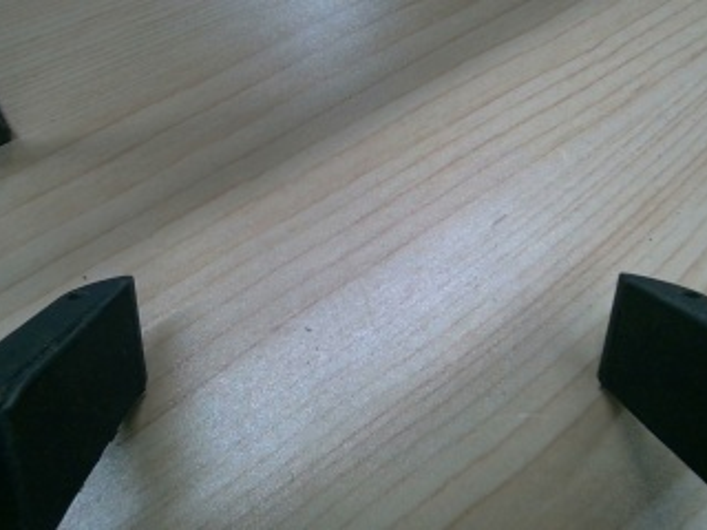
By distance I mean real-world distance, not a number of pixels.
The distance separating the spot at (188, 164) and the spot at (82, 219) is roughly 4 centimetres.
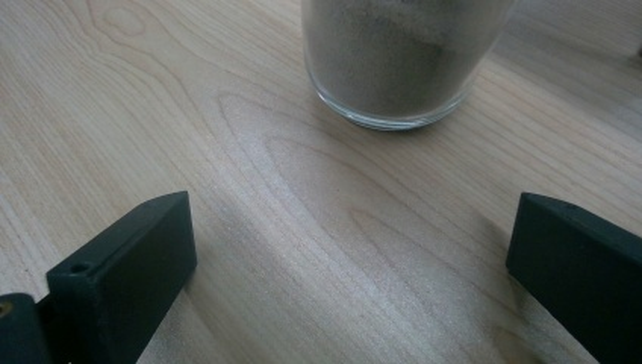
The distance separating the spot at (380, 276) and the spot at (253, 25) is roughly 11 centimetres.
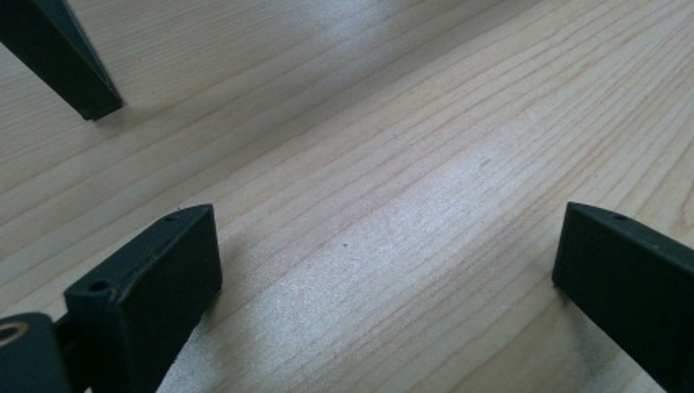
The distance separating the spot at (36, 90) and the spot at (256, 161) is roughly 13 centimetres.
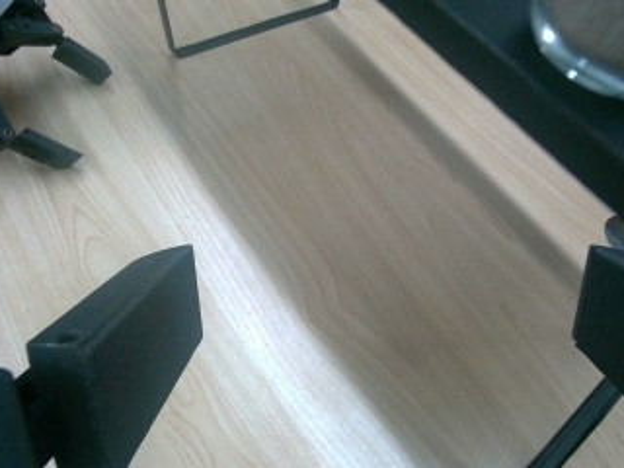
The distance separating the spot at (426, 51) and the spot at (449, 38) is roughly 34 centimetres.
